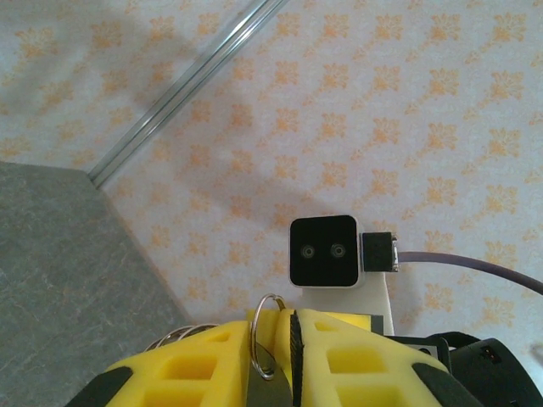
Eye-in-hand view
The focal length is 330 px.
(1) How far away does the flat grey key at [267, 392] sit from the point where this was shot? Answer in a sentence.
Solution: From where the picture was taken, the flat grey key at [267, 392] is about 0.106 metres away.
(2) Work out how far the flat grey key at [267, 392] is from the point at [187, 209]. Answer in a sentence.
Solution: The real-world distance between the flat grey key at [267, 392] and the point at [187, 209] is approximately 0.639 metres.
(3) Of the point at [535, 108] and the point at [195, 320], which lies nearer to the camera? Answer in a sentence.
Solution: Of the point at [535, 108] and the point at [195, 320], nearest the camera position is the point at [535, 108].
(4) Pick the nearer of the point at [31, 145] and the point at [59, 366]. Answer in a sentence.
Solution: In the comparison between the point at [31, 145] and the point at [59, 366], the closer to the camera is the point at [59, 366].
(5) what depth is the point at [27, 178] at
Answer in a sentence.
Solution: From the look of it, the point at [27, 178] is 0.584 metres from the camera.
